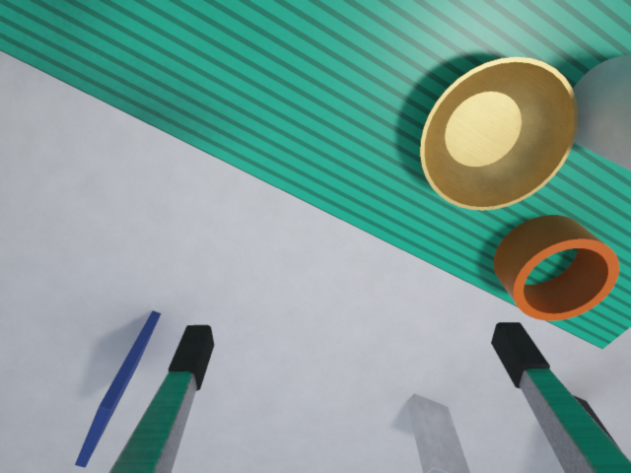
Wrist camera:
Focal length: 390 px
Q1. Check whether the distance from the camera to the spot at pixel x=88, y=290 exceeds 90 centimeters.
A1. Yes

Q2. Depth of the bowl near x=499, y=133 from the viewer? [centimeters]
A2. 34.0 centimeters

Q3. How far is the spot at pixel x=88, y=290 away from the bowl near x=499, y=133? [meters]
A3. 1.687 meters

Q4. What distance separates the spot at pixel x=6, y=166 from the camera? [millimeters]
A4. 1328 millimeters

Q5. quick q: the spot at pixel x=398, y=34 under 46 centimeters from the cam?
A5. Yes

